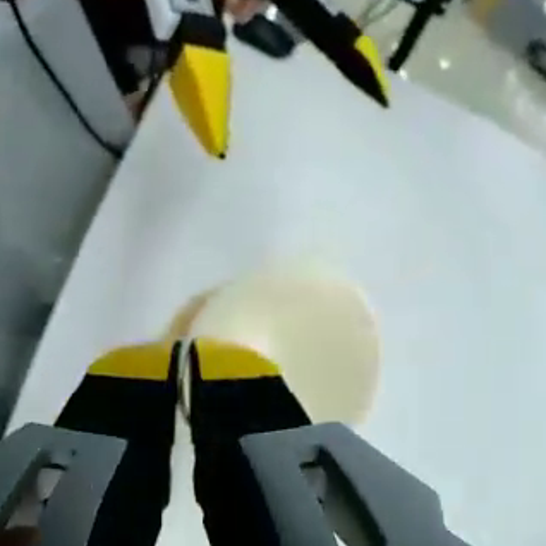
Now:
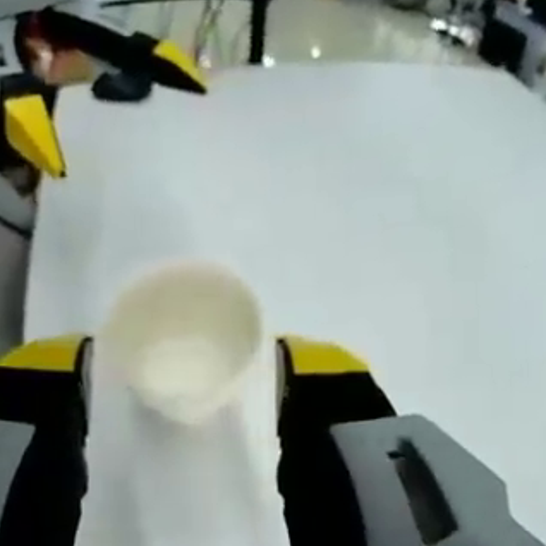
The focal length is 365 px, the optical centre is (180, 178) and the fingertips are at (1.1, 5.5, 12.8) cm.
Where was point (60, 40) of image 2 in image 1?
out of view
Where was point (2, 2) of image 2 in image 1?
out of view
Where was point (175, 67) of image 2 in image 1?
[370, 70]
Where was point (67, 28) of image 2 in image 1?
out of view
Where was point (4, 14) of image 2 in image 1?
out of view
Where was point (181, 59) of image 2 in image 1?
[375, 62]
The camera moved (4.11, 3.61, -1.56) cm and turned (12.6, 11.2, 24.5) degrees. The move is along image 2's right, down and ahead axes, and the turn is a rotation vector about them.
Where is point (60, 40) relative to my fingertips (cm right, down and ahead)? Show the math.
Same point in image 1: out of view, so can't triangulate
Depth by eye ≈ 25.2 cm
Right of the camera ≈ -9.1 cm
Down from the camera ≈ -10.5 cm
From the fingertips = (right, down, depth) - fingertips = (-9.1, -10.5, 25.2) - (1.1, 5.5, 12.8) = (-10.2, -16.0, 12.4) cm
Between the fingers? no
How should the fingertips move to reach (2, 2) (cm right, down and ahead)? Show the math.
Same point in image 1: out of view, so can't triangulate
Depth by eye ≈ 19.9 cm
Right of the camera ≈ -11.7 cm
Down from the camera ≈ -11.6 cm
From the fingertips = (right, down, depth) - fingertips = (-11.7, -11.6, 19.9) - (1.1, 5.5, 12.8) = (-12.8, -17.1, 7.1) cm
Between the fingers? no
